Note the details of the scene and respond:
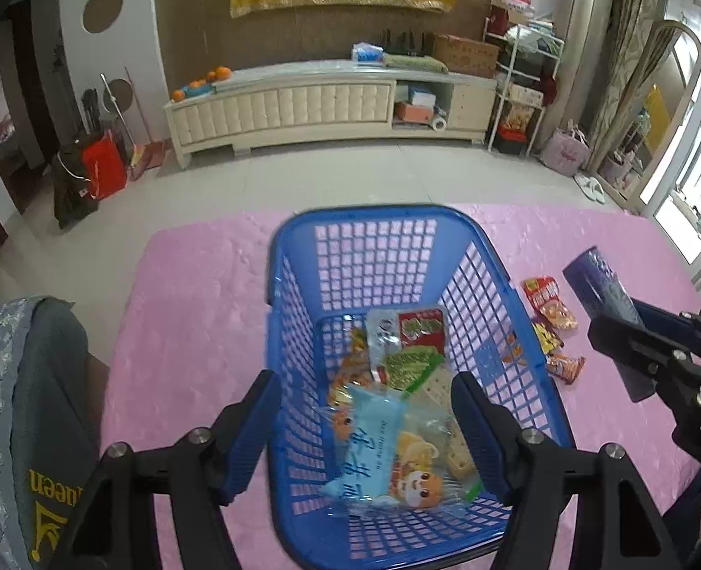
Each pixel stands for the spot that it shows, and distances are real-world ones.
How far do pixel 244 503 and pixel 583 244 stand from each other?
1.855ft

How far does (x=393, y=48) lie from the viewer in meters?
1.178

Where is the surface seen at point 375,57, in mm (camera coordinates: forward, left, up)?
(1052, -96, 978)

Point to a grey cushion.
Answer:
[15, 408]

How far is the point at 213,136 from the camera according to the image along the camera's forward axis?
3.797 ft

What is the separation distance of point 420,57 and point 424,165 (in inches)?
21.70

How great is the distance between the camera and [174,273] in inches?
13.18

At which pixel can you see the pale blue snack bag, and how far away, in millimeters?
[390,463], 151 millimeters

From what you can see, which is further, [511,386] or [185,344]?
[185,344]

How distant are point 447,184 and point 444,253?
103.2 centimetres

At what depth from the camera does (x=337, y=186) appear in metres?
1.122

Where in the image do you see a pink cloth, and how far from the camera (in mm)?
(195, 278), 331 mm

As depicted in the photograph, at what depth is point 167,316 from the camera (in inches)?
11.74

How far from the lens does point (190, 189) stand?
1135 mm

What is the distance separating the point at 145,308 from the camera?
11.93 inches

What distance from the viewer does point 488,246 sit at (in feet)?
0.695

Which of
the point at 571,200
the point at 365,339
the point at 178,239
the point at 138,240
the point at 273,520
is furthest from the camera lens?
the point at 571,200

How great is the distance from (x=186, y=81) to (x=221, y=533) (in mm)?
1753

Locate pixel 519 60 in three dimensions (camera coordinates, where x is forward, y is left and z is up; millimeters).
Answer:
(974, -762, 1052)

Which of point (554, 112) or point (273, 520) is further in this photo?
point (554, 112)

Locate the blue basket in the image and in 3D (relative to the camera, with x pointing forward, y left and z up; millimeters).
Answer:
(375,218), at (233, -19, 51)
